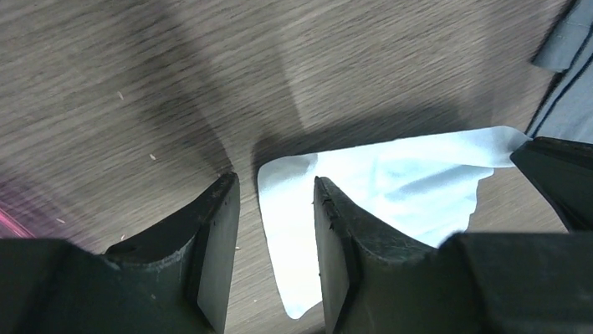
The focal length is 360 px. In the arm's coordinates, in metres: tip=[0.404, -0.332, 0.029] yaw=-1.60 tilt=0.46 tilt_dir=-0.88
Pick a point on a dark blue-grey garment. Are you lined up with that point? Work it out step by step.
Dark blue-grey garment: pixel (587, 111)
Spot straight below the gripper: (270, 170)
Error right in the image ≈ 0.194 m
Error up in the image ≈ -0.004 m
Image right, in the arm's axes = (cos(yaw), sin(yaw)) = (cos(-1.60), sin(-1.60)) = (-0.029, -1.000)
Image up, in the arm's axes = (-sin(yaw), cos(yaw)) = (1.000, -0.029)
Move = error right × image right + error up × image up = 0.194 × (-0.029, -1.000) + (-0.004) × (1.000, -0.029) = (-0.010, -0.194) m
New position = tip + move = (0.404, -0.332) + (-0.010, -0.194) = (0.394, -0.526) m
Length of the move = √((-0.010)² + (-0.194)²) = 0.194 m
Lined up (within 0.02 m)? 0.194 ≥ 0.02, so no
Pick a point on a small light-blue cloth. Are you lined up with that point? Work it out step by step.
Small light-blue cloth: pixel (410, 178)
Spot straight below the gripper: (270, 170)
Error right in the image ≈ 0.079 m
Error up in the image ≈ -0.027 m
Image right, in the arm's axes = (cos(yaw), sin(yaw)) = (cos(-1.60), sin(-1.60)) = (-0.029, -1.000)
Image up, in the arm's axes = (-sin(yaw), cos(yaw)) = (1.000, -0.029)
Move = error right × image right + error up × image up = 0.079 × (-0.029, -1.000) + (-0.027) × (1.000, -0.029) = (-0.029, -0.078) m
New position = tip + move = (0.404, -0.332) + (-0.029, -0.078) = (0.375, -0.410) m
Length of the move = √((-0.029)² + (-0.078)²) = 0.083 m
Lined up (within 0.02 m)? 0.083 ≥ 0.02, so no
